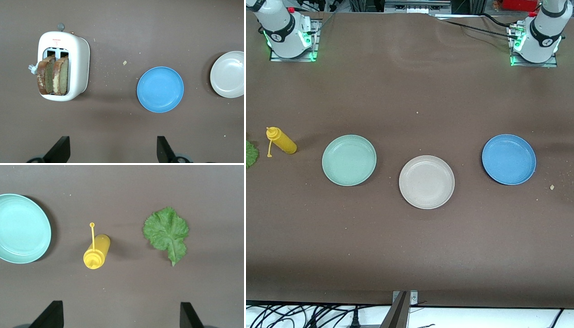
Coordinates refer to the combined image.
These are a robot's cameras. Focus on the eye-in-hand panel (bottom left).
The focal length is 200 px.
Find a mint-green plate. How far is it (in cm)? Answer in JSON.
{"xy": [15, 228], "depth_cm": 56.7}
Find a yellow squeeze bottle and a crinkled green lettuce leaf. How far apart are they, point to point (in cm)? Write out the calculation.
Yellow squeeze bottle: at (96, 252), depth: about 43.9 cm
Crinkled green lettuce leaf: at (166, 232), depth: about 55.9 cm
Difference across the image: about 17.6 cm
Depth difference = 55.9 - 43.9 = 12.0 cm
Distance = sqrt(difference across the image^2 + depth difference^2) = sqrt(17.6^2 + 12.0^2) = 21.3 cm
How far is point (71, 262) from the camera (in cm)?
59.7
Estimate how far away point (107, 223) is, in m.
0.567
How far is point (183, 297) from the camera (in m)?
0.623
